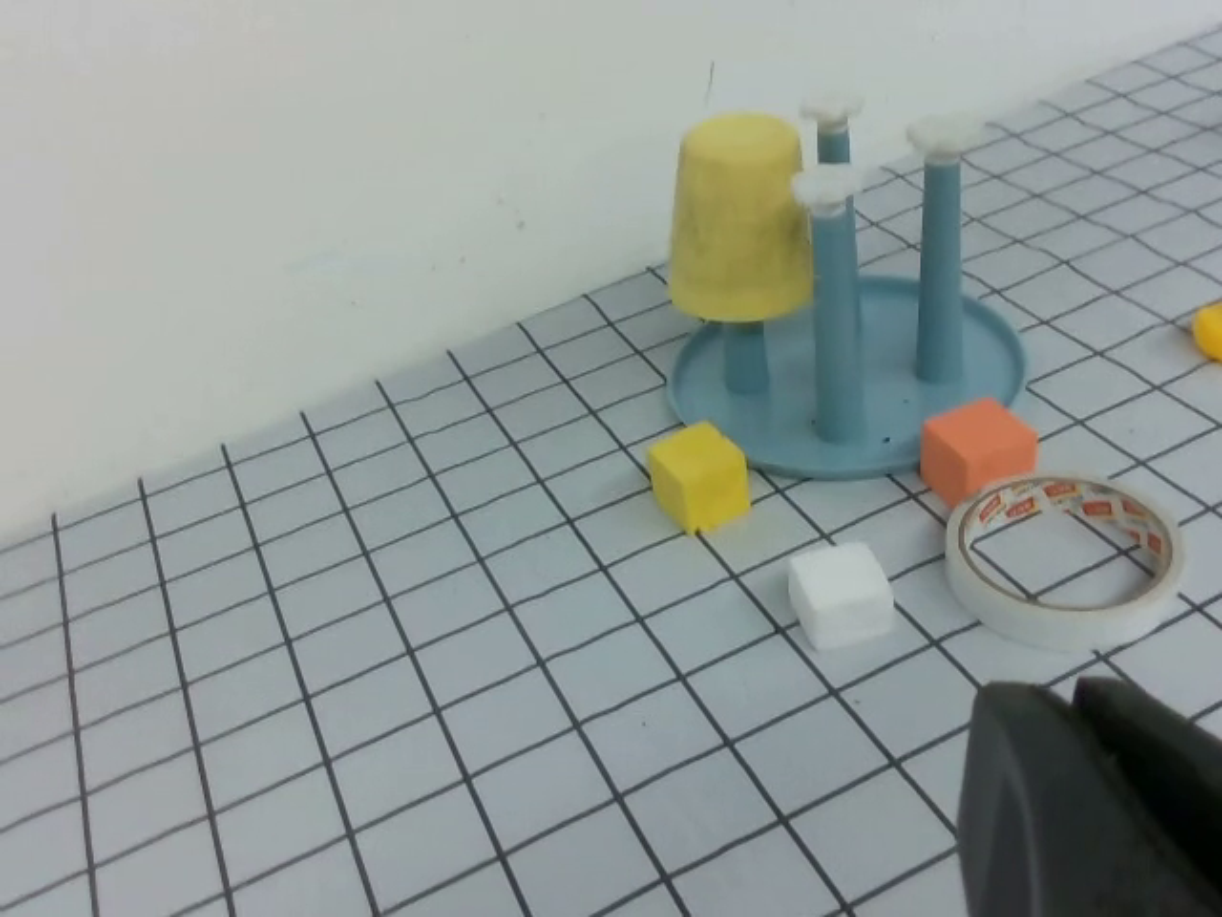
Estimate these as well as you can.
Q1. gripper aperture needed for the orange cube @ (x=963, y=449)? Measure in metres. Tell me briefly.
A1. Best guess: 0.050 m.

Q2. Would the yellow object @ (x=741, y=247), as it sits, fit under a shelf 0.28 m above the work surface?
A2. yes

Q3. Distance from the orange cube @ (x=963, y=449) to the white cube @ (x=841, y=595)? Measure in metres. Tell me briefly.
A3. Roughly 0.101 m in a straight line.

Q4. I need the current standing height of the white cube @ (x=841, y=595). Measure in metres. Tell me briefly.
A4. Its top is 0.030 m up.

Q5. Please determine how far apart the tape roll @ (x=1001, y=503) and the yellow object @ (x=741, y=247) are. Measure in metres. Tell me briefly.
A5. Best guess: 0.169 m.

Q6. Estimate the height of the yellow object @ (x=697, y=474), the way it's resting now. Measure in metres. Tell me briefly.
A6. I'd say 0.037 m.

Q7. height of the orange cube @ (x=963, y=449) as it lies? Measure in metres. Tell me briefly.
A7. I'd say 0.036 m.

